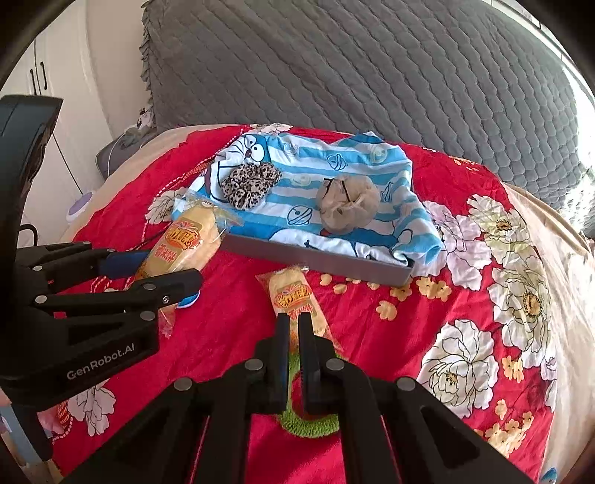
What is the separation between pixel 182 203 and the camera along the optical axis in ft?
0.874

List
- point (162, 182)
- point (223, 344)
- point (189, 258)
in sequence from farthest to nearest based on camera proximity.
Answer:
point (162, 182)
point (223, 344)
point (189, 258)

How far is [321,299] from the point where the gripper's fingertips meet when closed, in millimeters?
108

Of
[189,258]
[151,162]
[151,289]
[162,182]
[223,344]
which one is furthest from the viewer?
[151,162]

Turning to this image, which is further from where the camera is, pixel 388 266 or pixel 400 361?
pixel 388 266

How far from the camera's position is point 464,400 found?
0.461 feet

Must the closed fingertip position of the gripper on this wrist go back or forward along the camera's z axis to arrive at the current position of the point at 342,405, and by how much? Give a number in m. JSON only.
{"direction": "back", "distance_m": 0.071}

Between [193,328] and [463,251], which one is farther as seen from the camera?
[463,251]

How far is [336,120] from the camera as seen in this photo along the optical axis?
1.697 feet

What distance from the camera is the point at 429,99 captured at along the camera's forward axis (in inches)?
15.51

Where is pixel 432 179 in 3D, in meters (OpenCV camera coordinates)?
(0.249, -0.147, 0.344)

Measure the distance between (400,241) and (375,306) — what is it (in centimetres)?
7.6

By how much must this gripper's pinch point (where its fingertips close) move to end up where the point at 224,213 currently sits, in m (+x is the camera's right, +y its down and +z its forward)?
(-0.056, -0.072, 0.038)

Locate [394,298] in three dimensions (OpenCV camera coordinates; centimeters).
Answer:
(10.4, 4.1, 22.5)

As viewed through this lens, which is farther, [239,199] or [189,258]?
[239,199]

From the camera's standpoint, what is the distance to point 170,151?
45.6cm

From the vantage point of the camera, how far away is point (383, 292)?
23.4 cm

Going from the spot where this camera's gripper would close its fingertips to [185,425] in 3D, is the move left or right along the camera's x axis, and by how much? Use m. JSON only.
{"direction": "left", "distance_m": 0.032}

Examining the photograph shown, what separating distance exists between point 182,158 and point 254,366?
495 mm

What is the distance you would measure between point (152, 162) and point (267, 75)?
1.245 feet

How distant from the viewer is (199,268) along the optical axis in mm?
152

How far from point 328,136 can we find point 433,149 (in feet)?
0.981

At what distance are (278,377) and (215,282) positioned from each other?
0.208 metres

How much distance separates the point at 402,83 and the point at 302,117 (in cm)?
28.9

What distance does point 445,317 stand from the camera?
189 mm

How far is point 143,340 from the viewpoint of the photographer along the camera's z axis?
73 millimetres

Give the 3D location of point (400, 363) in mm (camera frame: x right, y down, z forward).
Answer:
(92, 90, 171)
